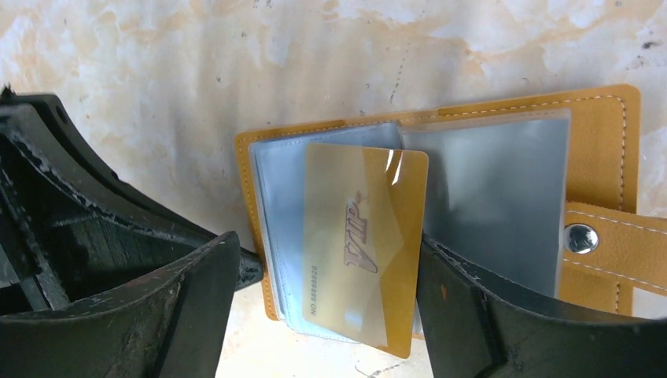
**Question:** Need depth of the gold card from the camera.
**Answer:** Around 5.3 inches.

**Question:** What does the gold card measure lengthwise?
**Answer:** Around 3.3 inches.

